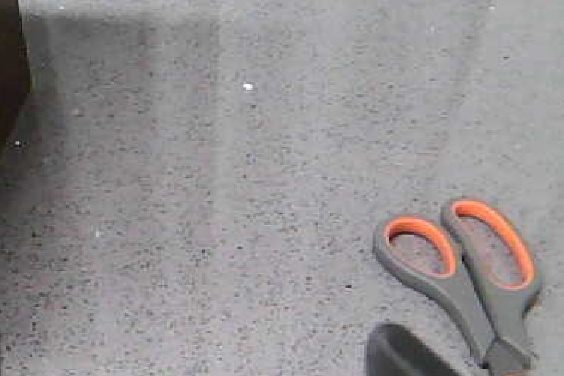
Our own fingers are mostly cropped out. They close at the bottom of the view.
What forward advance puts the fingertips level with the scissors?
It's 207 mm.
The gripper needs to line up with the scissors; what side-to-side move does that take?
I'd say 144 mm right.
